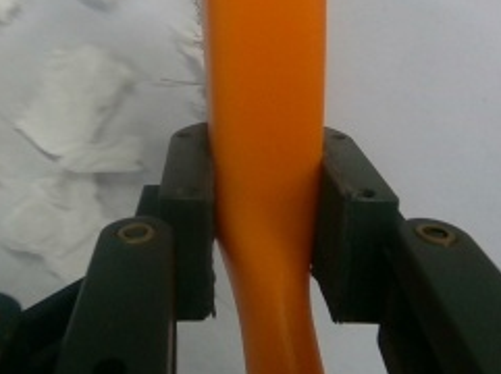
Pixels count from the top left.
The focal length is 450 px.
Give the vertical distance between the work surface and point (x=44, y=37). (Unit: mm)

0 mm.

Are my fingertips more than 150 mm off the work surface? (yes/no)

No.

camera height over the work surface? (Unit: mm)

204 mm.

